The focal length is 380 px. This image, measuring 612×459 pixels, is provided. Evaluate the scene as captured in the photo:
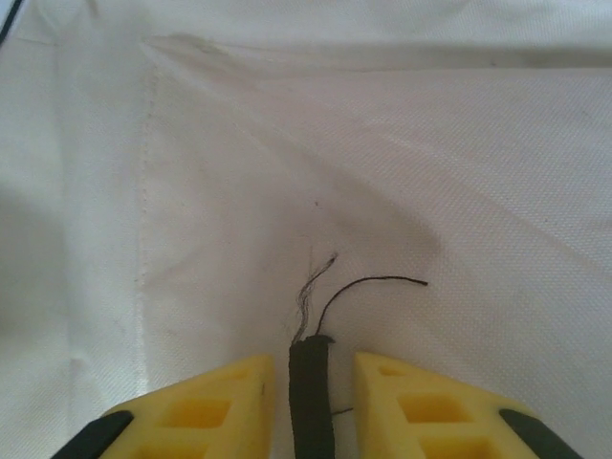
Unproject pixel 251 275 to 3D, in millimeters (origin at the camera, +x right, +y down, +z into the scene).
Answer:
(-15, 12, 105)

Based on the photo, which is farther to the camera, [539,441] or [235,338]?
[235,338]

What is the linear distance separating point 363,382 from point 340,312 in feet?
0.09

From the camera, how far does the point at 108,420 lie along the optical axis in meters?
0.06

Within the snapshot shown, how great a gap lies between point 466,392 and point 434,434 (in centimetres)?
1.4

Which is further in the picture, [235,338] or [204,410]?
[235,338]

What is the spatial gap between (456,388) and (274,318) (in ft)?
0.17

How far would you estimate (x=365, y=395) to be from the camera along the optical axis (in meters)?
0.07

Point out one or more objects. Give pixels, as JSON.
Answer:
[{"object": "thin black cord", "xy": [311, 392]}]

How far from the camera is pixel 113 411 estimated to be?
0.07 metres

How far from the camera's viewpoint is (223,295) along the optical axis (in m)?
0.10

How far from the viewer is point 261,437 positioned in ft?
0.24

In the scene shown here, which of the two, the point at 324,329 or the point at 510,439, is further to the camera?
the point at 324,329

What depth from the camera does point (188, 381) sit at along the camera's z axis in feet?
0.24

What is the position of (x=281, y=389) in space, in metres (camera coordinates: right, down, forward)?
(-0.006, 0.041, 0.100)

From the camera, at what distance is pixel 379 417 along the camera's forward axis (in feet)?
0.21

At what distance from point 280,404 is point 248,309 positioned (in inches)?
1.02

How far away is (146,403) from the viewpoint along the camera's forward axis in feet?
0.22
